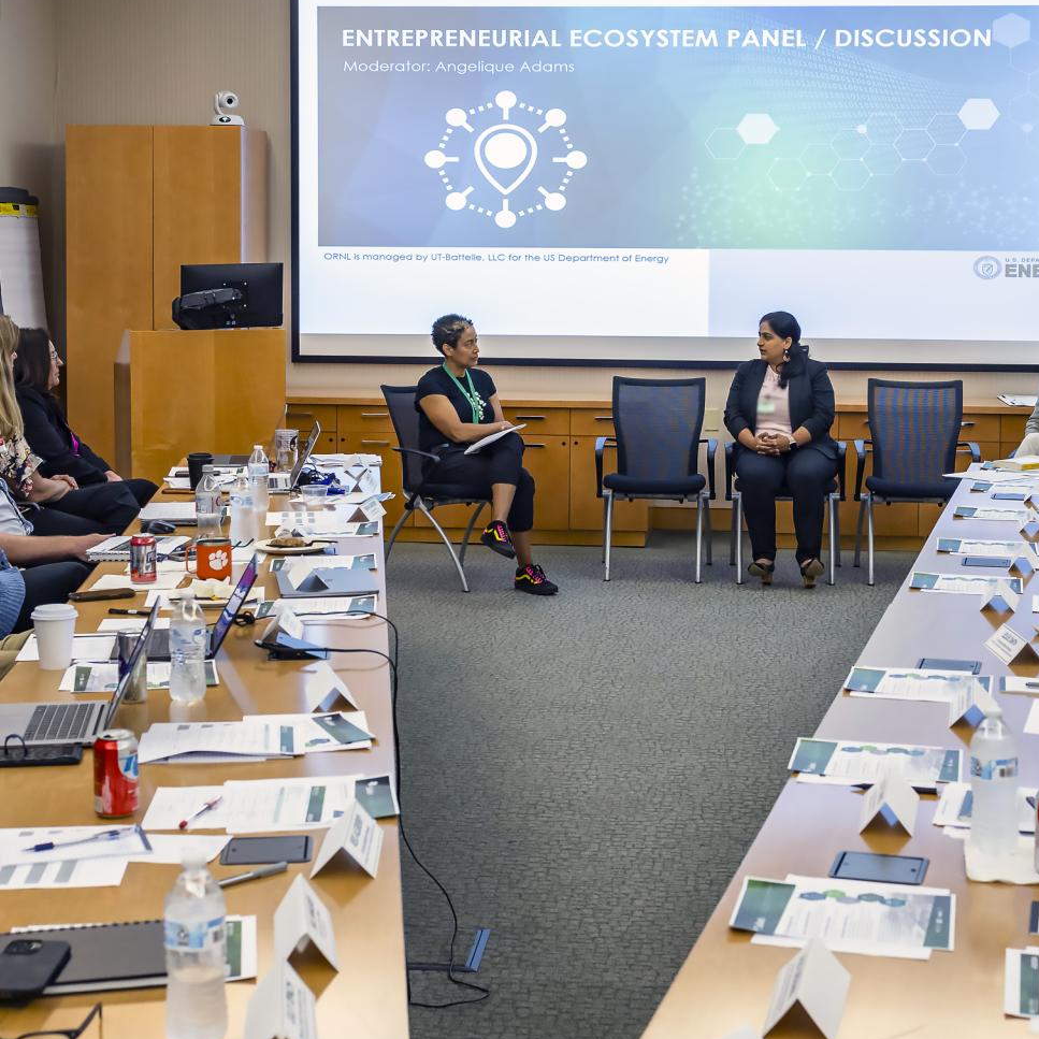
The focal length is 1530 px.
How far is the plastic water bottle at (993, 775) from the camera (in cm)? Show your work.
Edge pixels: (993, 712), (993, 857)
Actual size parallel to the image plane: about 18.7 cm
Apparent size = 857 - 712 = 145 px
Distance from the camera = focal length * actual size / apparent size = 1530 * 18.7 / 145 = 197.3 cm
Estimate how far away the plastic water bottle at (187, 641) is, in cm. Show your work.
Edge pixels: (188, 589), (187, 708)
Actual size parallel to the image plane: about 21.4 cm
Apparent size = sqrt((188 - 187)^2 + (708 - 589)^2) = 119 px
Distance from the camera = focal length * actual size / apparent size = 1530 * 21.4 / 119 = 275.1 cm
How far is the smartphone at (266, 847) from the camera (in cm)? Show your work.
Edge pixels: (220, 852), (312, 849)
Actual size parallel to the image plane: about 12.2 cm
Apparent size = sqrt((312 - 220)^2 + (852 - 849)^2) = 92 px
Distance from the camera = focal length * actual size / apparent size = 1530 * 12.2 / 92 = 202.9 cm
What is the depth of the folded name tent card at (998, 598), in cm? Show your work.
Edge pixels: (984, 602), (1018, 602)
Actual size parallel to the image plane: about 8.0 cm
Apparent size = 1018 - 984 = 34 px
Distance from the camera = focal length * actual size / apparent size = 1530 * 8.0 / 34 = 360.0 cm
